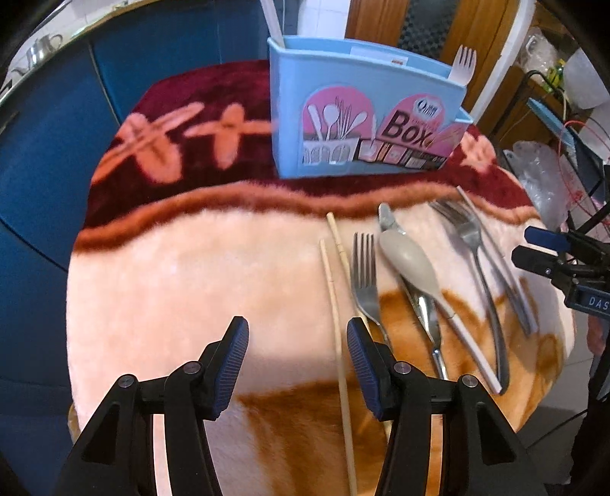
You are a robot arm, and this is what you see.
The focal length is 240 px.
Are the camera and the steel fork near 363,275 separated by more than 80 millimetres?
yes

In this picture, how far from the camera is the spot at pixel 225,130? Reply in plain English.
Somewhere near 207 millimetres.

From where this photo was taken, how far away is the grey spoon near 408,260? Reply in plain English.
149 millimetres from the camera.

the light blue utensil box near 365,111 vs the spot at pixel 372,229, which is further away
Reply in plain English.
Farther: the spot at pixel 372,229

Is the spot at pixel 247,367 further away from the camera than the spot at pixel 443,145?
no

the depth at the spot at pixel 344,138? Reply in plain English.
The spot at pixel 344,138 sits about 155 millimetres away.

